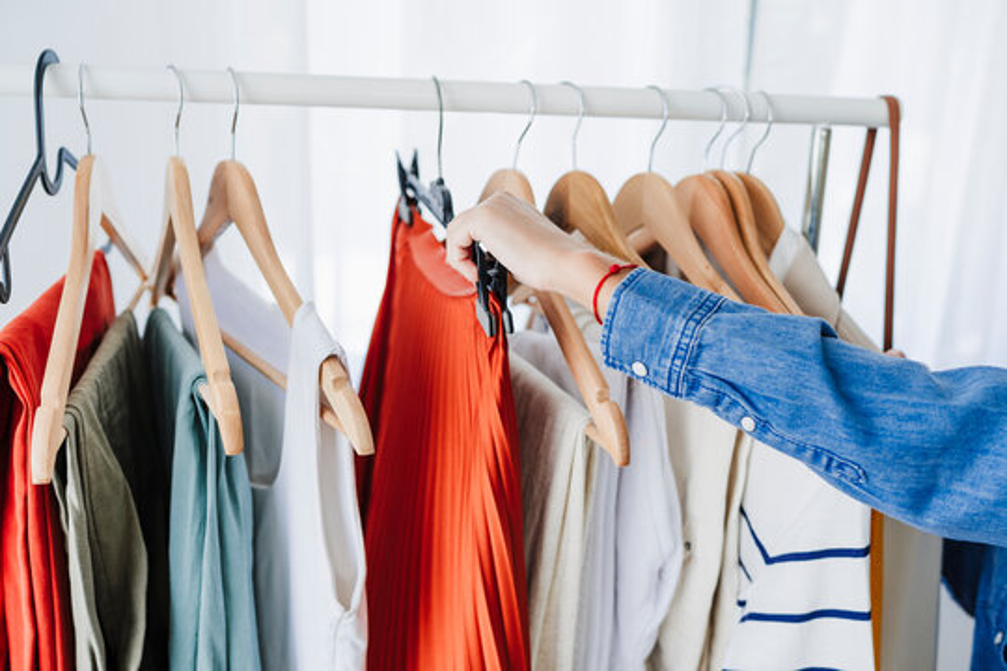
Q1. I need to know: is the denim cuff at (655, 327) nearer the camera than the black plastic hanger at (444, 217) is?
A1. yes

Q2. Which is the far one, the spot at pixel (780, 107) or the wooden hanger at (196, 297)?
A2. The spot at pixel (780, 107), I'd say.

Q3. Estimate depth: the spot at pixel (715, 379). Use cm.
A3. 76.4 cm from the camera.

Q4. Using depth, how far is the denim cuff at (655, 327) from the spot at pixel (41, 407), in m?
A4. About 0.428 m, straight-line.

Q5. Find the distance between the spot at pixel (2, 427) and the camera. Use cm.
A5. It's roughly 81.4 cm from the lens.

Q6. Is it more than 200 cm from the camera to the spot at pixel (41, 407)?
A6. no

